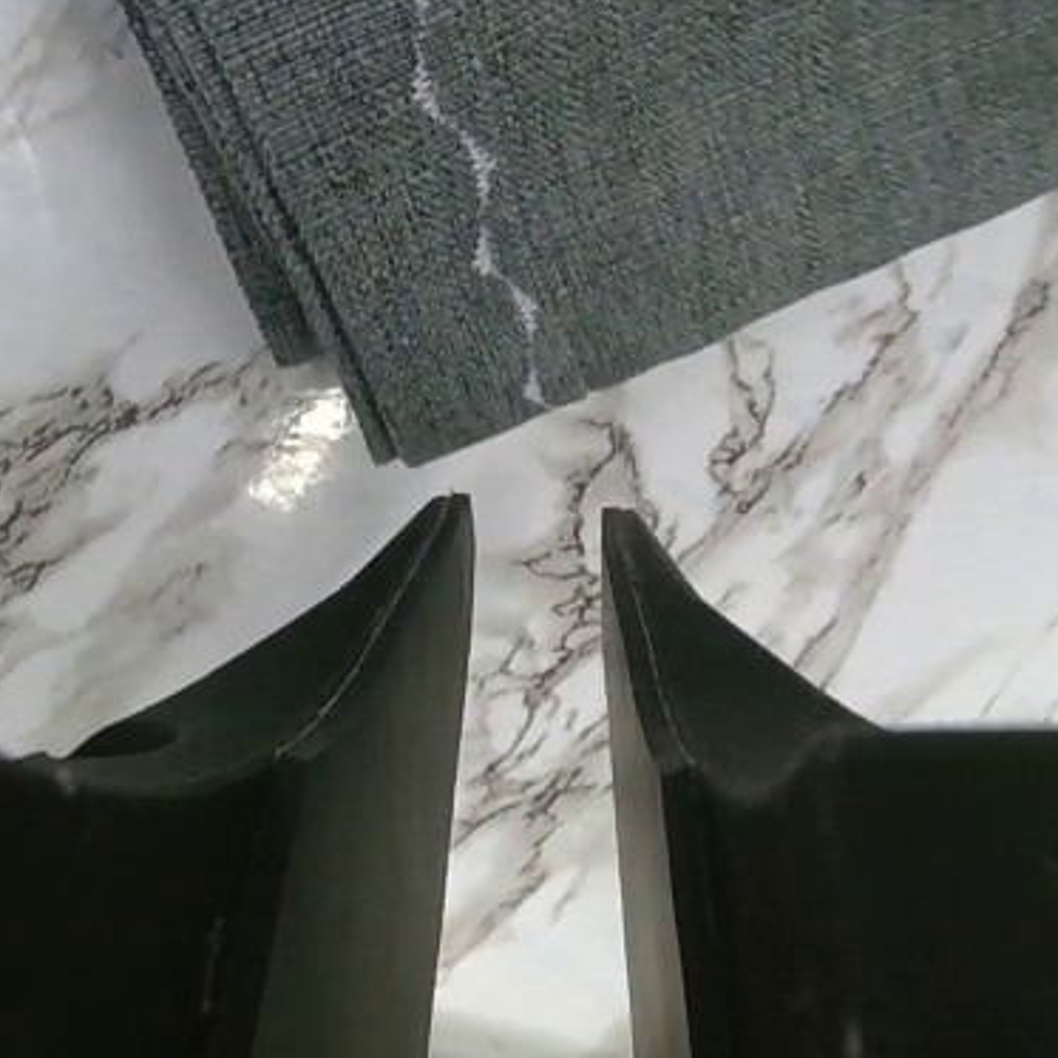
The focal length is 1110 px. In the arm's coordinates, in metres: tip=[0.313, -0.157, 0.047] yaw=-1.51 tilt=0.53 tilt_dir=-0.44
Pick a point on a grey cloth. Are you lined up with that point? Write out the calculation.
Grey cloth: pixel (577, 29)
Going straight down, the gripper lands at: (478, 423)
Error right in the picture ≈ 0.009 m
Error up in the picture ≈ 0.064 m
Picture right, in the arm's axes = (cos(yaw), sin(yaw)) = (cos(-1.51), sin(-1.51)) = (0.061, -0.998)
Picture up, in the arm's axes = (-sin(yaw), cos(yaw)) = (0.998, 0.061)
Move = error right × picture right + error up × picture up = 0.009 × (0.061, -0.998) + 0.064 × (0.998, 0.061) = (0.064, -0.005) m
New position = tip + move = (0.313, -0.157) + (0.064, -0.005) = (0.377, -0.162) m
Length of the move = √(0.064² + (-0.005)²) = 0.064 m
Lined up (within 0.02 m)? 0.064 ≥ 0.02, so no
